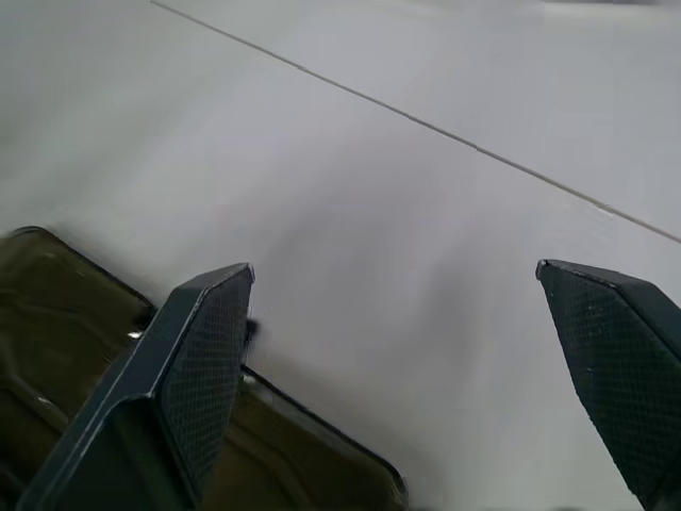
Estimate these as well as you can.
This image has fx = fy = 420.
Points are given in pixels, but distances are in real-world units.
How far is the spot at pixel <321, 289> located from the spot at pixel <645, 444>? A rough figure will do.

Roughly 5 inches

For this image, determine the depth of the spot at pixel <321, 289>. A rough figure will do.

Roughly 7 inches

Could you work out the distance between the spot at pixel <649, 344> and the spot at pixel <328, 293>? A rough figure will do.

Roughly 5 inches

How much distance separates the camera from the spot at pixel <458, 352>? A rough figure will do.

Roughly 6 inches

